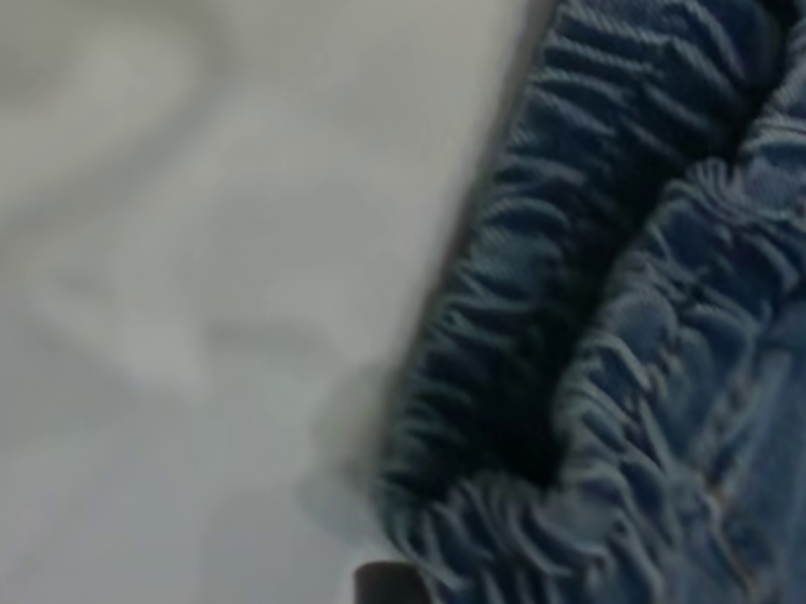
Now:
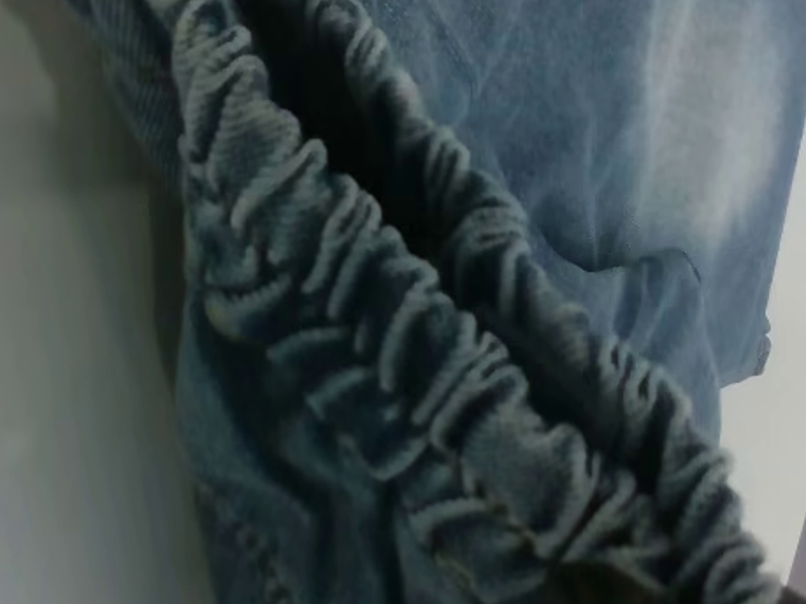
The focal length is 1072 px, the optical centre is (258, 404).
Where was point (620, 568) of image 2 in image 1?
moved
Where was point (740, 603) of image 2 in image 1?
on the gripper
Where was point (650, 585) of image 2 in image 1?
on the gripper
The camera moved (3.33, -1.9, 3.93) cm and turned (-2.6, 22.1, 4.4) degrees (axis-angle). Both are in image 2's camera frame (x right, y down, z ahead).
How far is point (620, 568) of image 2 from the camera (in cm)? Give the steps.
Same point in image 1: it moved, so can't triangulate
Depth by eye ≈ 12.2 cm
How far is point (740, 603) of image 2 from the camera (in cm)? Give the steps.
Same point in image 1: it moves with the camera, so can't triangulate
Depth by eye ≈ 11.3 cm
